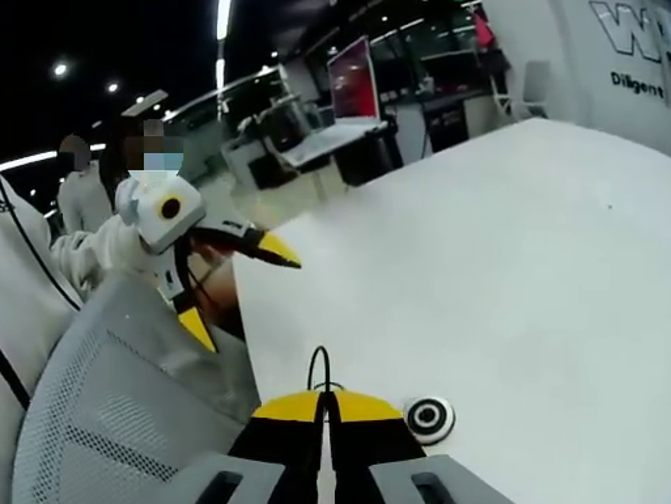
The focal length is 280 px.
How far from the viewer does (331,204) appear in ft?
1.98

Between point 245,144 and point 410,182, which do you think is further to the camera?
point 245,144

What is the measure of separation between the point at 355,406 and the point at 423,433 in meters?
0.12

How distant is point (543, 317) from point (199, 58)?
484.8 centimetres

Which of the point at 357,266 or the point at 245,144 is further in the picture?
the point at 245,144

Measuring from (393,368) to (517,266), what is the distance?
19.6cm

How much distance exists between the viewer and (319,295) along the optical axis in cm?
36.5

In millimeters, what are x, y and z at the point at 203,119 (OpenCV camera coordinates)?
(-2379, -2404, 4190)

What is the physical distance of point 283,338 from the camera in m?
0.32

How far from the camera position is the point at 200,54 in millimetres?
3055

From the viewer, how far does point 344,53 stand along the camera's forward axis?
656 millimetres

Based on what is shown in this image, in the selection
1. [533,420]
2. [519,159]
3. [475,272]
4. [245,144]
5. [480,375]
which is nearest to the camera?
[533,420]

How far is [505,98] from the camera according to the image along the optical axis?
5.717ft

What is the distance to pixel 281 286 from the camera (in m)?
0.41

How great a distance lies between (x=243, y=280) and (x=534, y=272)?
1.443 ft

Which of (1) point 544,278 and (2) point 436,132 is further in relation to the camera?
(2) point 436,132

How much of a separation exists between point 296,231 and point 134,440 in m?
0.47

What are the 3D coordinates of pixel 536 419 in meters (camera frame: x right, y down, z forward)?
(0.162, 0.133, 0.146)

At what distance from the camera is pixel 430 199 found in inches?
19.07

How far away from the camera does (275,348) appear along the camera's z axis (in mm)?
308

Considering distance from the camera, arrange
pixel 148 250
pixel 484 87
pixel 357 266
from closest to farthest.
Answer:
pixel 148 250 < pixel 357 266 < pixel 484 87

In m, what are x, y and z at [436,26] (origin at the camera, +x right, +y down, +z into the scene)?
(1.291, -2.827, 2.445)

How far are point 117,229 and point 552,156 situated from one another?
0.85 m
